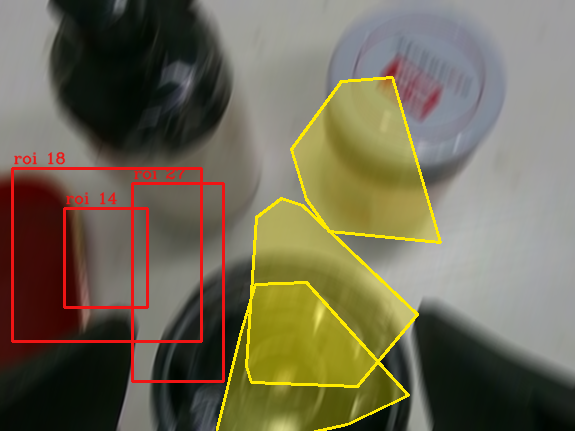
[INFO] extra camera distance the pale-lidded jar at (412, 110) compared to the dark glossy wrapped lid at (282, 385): 5.9cm
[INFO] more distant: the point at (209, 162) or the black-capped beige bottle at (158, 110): the point at (209, 162)
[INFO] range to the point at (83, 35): 15.1cm
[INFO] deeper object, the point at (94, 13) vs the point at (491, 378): the point at (94, 13)
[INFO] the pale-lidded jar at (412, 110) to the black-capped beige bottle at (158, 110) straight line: 8.4cm
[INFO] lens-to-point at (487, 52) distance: 19.0cm
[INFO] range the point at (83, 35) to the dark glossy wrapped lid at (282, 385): 10.8cm
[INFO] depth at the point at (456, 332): 11.7cm
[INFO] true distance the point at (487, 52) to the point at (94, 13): 12.9cm
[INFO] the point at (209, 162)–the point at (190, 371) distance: 10.1cm
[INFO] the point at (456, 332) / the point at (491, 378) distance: 2.6cm
